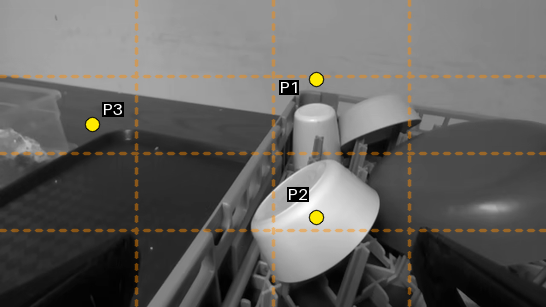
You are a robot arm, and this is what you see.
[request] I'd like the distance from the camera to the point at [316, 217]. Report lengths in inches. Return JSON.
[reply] {"result_in": 8.0}
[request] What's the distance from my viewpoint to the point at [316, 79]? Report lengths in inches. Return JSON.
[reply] {"result_in": 22.9}
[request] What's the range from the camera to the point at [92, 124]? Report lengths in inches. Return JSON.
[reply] {"result_in": 21.4}
